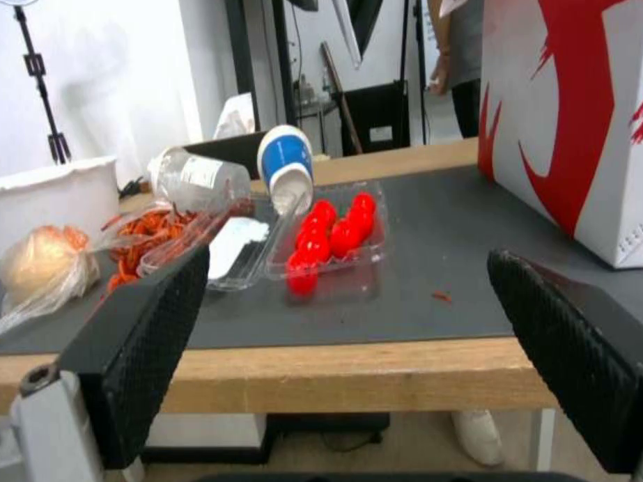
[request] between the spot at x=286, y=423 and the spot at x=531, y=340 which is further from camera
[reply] The spot at x=286, y=423 lies farther out.
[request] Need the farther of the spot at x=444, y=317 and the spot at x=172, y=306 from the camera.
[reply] Looks like the spot at x=444, y=317.
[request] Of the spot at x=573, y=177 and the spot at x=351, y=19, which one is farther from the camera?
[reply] The spot at x=351, y=19, by depth.
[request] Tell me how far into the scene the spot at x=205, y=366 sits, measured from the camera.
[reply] Roughly 23.0 cm from the viewpoint.
